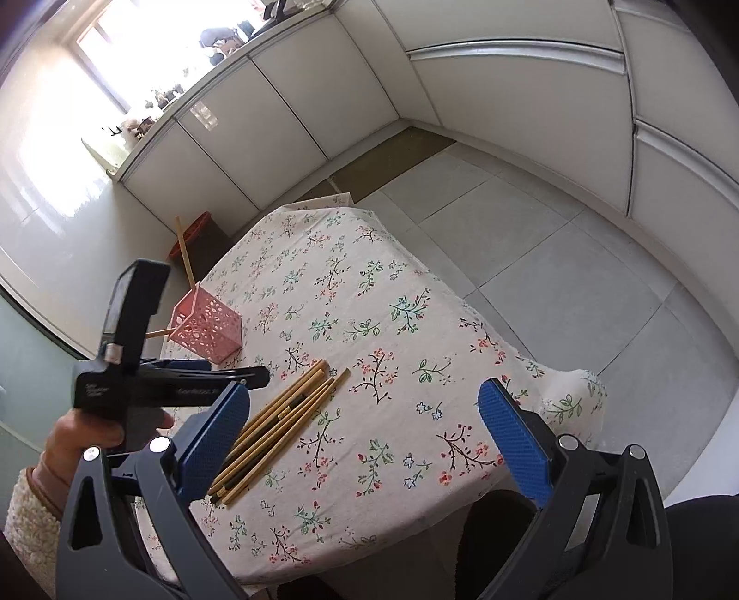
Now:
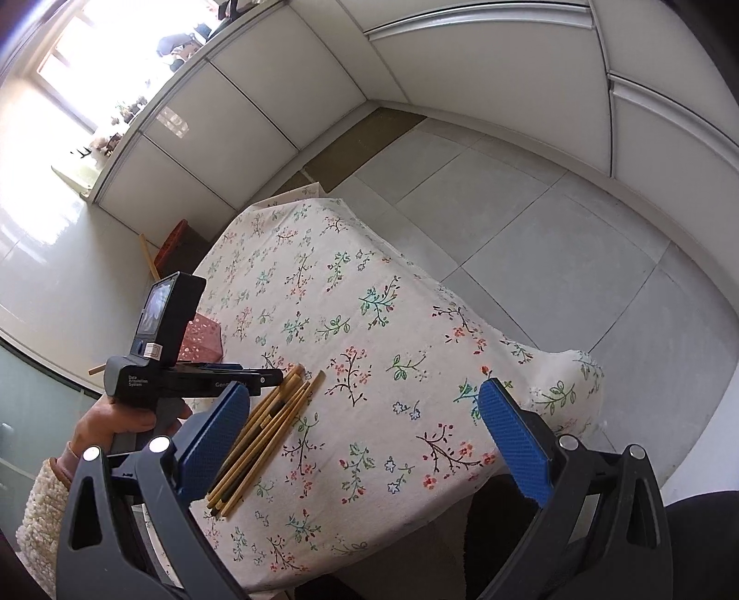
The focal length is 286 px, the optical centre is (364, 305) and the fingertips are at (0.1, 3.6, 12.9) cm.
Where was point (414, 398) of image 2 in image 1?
[437, 399]
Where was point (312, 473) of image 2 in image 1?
[329, 466]
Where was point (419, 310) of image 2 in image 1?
[447, 321]
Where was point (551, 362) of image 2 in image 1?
[561, 378]
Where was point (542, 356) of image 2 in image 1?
[552, 373]
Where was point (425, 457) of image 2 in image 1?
[443, 454]
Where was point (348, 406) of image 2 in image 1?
[372, 404]
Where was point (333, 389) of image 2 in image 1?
[358, 386]
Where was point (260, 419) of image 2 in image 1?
[278, 411]
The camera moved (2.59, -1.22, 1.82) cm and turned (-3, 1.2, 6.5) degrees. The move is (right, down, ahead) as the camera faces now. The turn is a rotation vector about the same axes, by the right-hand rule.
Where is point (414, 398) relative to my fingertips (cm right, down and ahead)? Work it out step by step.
Match in image 1: (437, 399)
Lens distortion: too large to triangulate
Estimated depth ≈ 21.4 cm
Right of the camera ≈ 3.9 cm
Down from the camera ≈ 7.3 cm
From the fingertips = (right, down, depth) − fingertips = (3.9, 7.3, 21.4) − (0.1, 3.6, 12.9) = (3.8, 3.7, 8.5) cm
Between the fingers? no
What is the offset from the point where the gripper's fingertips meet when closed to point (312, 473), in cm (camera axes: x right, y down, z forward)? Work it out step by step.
Match in image 1: (329, 466)
Lens distortion: too large to triangulate
Estimated depth ≈ 22.8 cm
Right of the camera ≈ -4.8 cm
Down from the camera ≈ 15.6 cm
From the fingertips = (right, down, depth) − fingertips = (-4.8, 15.6, 22.8) − (0.1, 3.6, 12.9) = (-4.9, 12.0, 9.9) cm
Between the fingers? no
